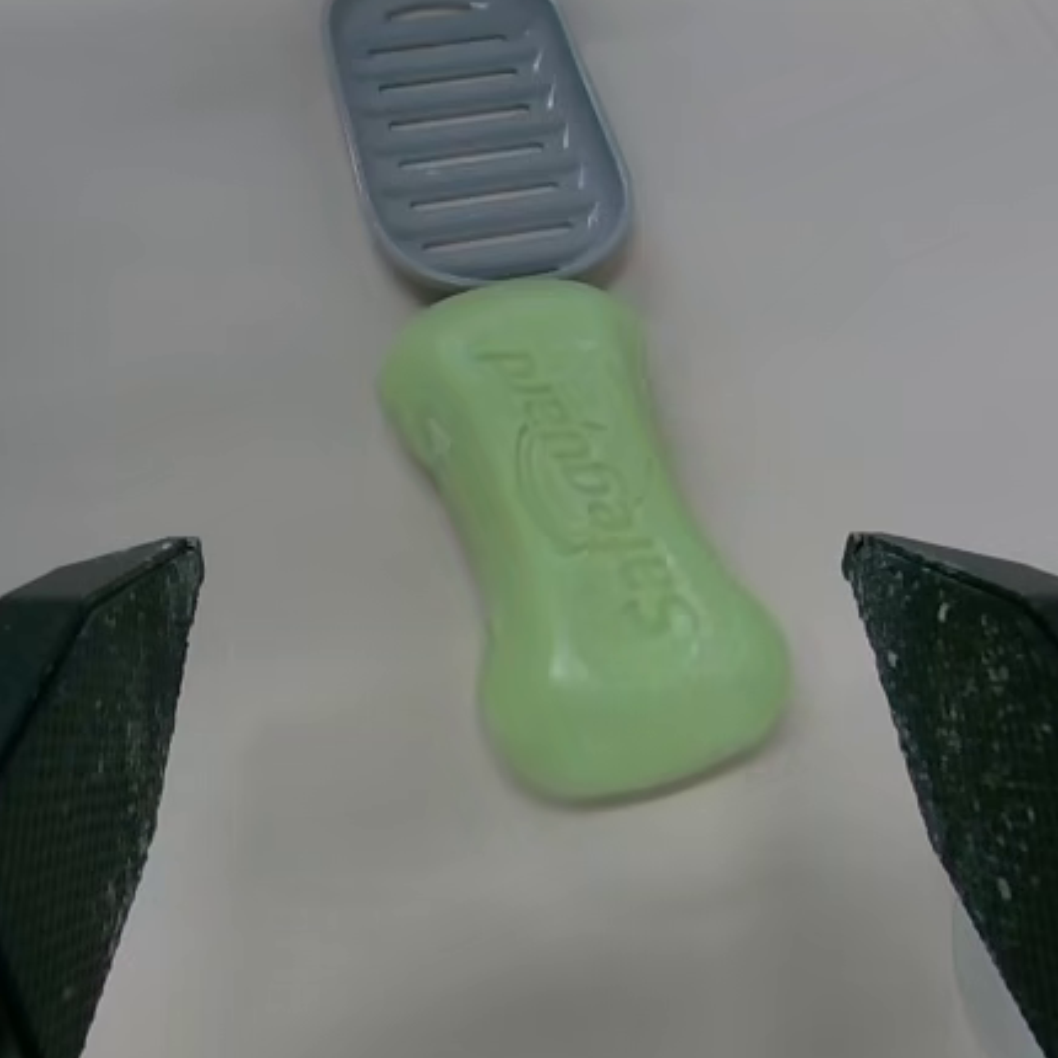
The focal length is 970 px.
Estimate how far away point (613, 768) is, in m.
0.14
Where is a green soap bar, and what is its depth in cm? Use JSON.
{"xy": [636, 668], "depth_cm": 14.3}
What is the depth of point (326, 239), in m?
0.20
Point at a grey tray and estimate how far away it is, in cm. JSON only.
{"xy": [483, 146], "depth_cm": 21.5}
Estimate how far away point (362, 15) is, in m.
0.23
